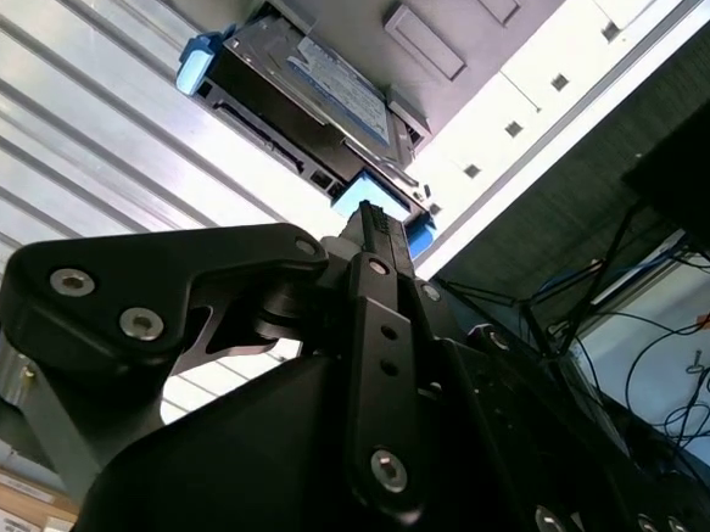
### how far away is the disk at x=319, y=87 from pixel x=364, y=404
It comes to 0.167 meters.

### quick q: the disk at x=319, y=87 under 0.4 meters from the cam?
yes

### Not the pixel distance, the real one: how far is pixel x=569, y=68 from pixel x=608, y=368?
Somewhere around 1.271 meters.

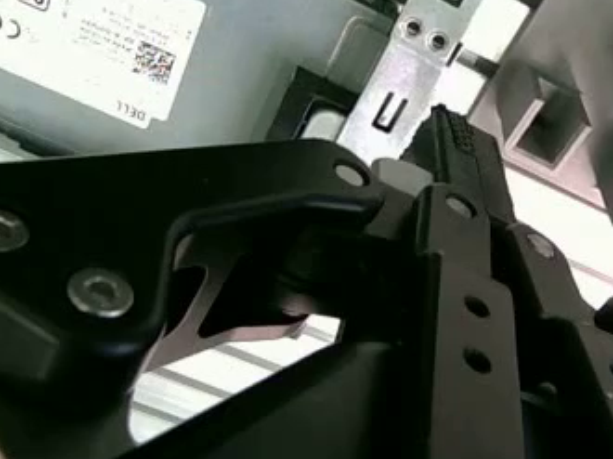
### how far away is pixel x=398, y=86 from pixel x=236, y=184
It comes to 0.093 meters.

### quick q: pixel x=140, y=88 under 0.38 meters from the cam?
yes

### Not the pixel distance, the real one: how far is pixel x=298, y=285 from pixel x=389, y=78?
Somewhere around 0.087 meters.

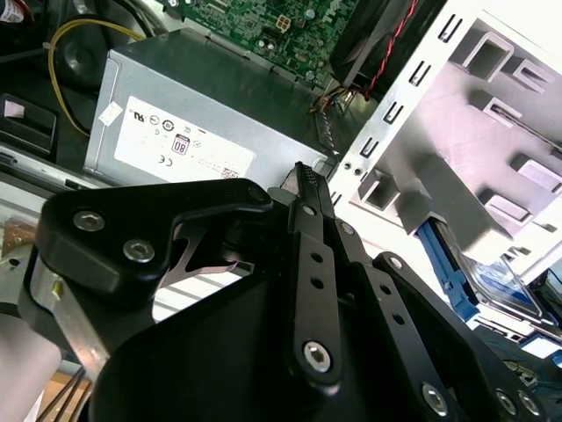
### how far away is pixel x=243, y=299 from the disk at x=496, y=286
It comes to 0.304 meters.

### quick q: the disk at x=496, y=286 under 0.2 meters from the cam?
no

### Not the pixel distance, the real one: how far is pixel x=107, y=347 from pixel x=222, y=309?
Somewhere around 0.023 meters.

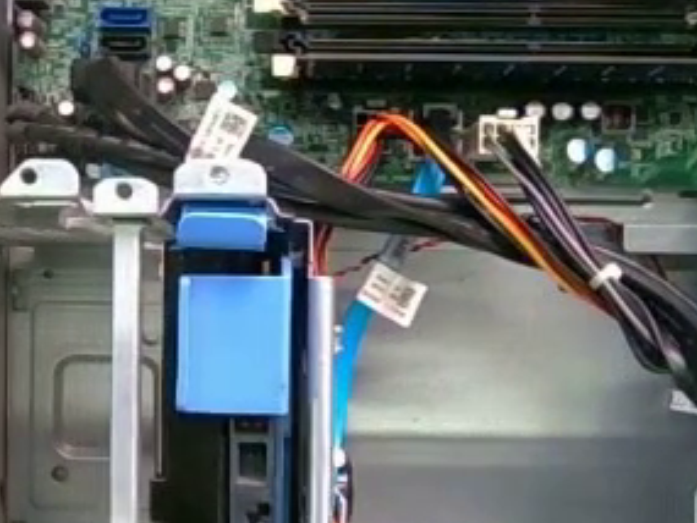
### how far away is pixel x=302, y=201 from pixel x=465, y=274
It comes to 0.101 meters.

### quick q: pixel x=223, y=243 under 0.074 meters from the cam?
no

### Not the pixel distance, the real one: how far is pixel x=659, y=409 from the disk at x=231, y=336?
Somewhere around 0.218 meters.

